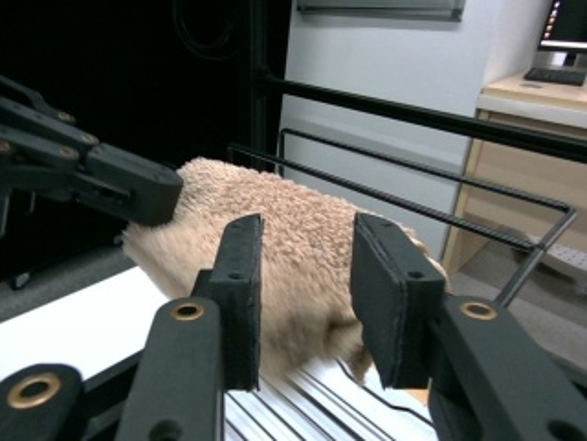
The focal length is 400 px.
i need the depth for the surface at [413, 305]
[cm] about 7.3 centimetres
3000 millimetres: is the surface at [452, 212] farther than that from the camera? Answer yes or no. no
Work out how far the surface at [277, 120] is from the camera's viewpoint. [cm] about 155.9 centimetres
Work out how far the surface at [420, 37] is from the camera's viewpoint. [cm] about 127.1 centimetres
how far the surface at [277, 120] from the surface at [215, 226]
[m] about 1.435 metres
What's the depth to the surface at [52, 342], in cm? about 44.1 centimetres
